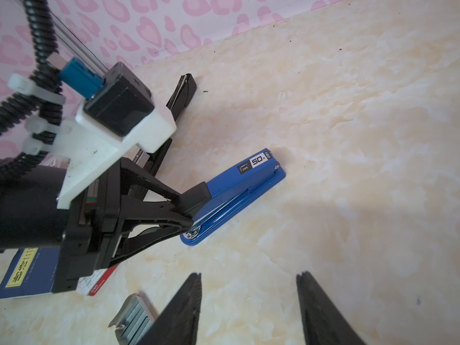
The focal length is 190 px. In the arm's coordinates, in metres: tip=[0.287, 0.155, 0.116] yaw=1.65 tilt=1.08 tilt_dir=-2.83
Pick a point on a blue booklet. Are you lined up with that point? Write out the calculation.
Blue booklet: at (28, 279)
Spot straight below the gripper: (292, 292)
Gap right in the image ≈ -0.421 m
Gap up in the image ≈ 0.025 m
Image right, in the arm's axes = (cos(yaw), sin(yaw)) = (cos(1.65), sin(1.65)) = (-0.079, 0.997)
Image up, in the arm's axes = (-sin(yaw), cos(yaw)) = (-0.997, -0.079)
Move = gap right · image right + gap up · image up = -0.421 · (-0.079, 0.997) + 0.025 · (-0.997, -0.079) = (0.008, -0.422) m
Target = tip + move = (0.287, 0.155) + (0.008, -0.422) = (0.295, -0.267) m
Distance to move = √(0.008² + (-0.422)²) = 0.422 m
Lined up (within 0.02 m)? 0.422 ≥ 0.02, so no
